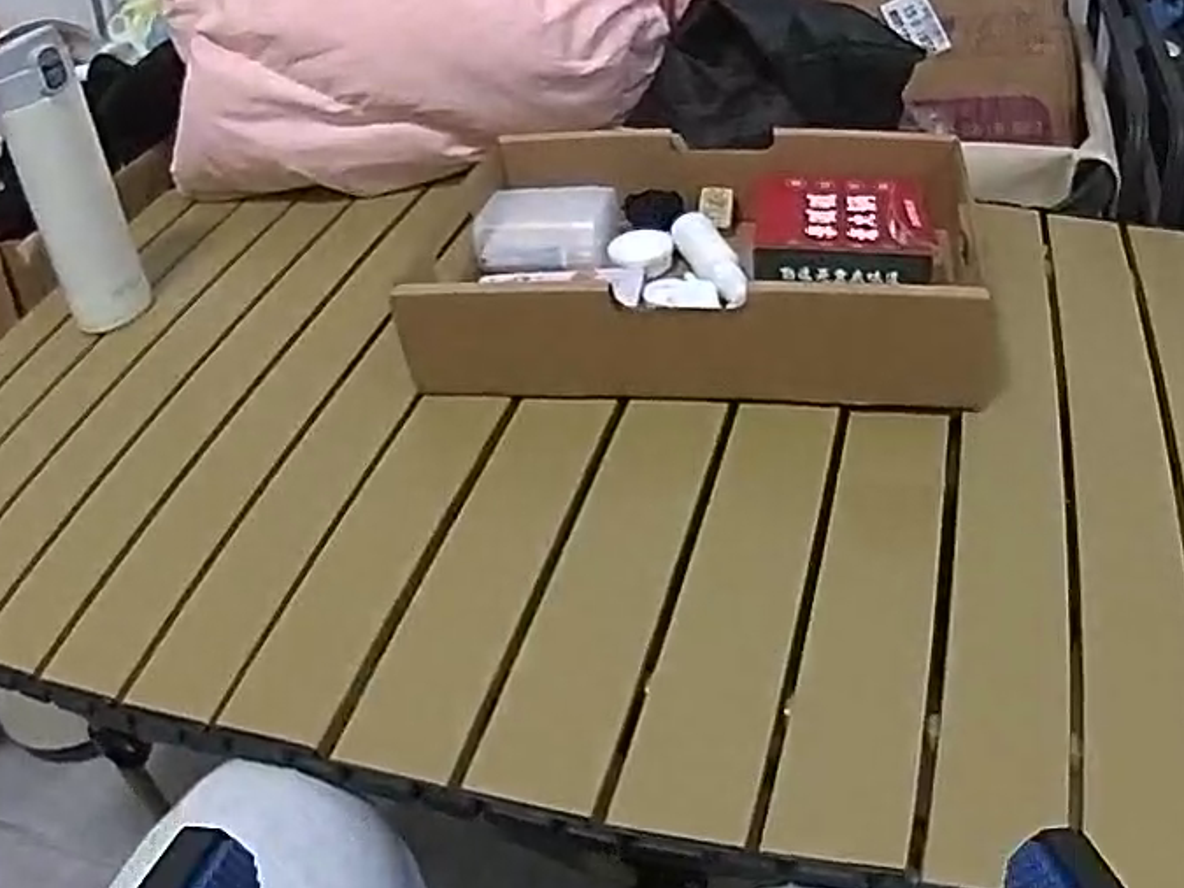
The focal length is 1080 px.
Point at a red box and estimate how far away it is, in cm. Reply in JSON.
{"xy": [821, 229], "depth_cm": 61.9}
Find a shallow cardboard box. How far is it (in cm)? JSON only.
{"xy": [841, 348], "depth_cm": 52.2}
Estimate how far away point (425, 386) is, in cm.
58.1
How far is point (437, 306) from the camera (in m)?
0.540
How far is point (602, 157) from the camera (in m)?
0.679
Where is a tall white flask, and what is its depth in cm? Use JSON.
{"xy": [41, 118], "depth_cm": 58.9}
